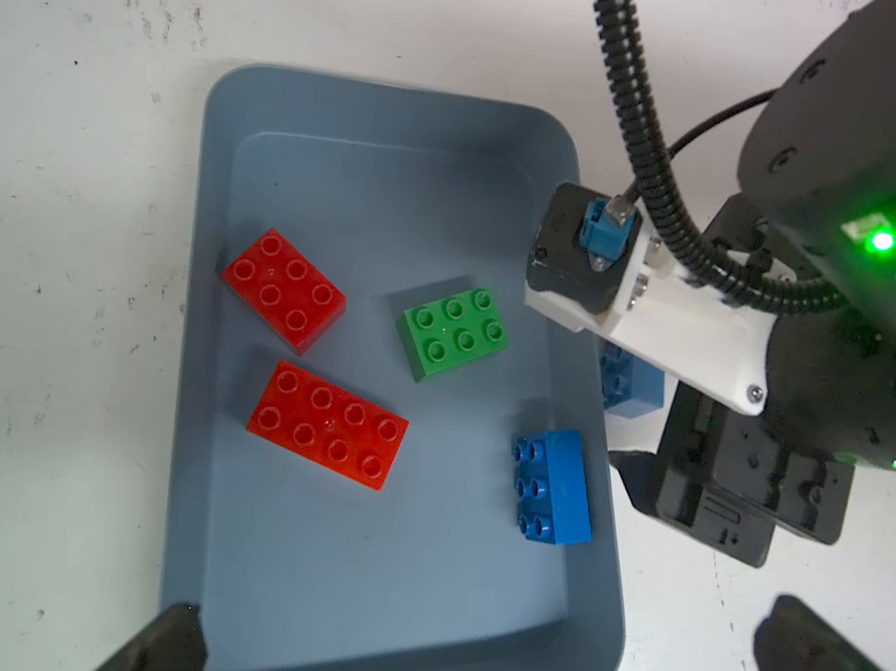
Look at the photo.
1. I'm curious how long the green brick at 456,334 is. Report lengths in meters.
0.050
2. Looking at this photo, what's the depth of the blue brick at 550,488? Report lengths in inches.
10.3
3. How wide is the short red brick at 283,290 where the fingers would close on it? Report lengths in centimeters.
3.2
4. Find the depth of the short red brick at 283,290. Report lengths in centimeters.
26.1
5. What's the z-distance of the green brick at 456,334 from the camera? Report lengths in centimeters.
27.7
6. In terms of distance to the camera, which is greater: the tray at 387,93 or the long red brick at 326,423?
tray
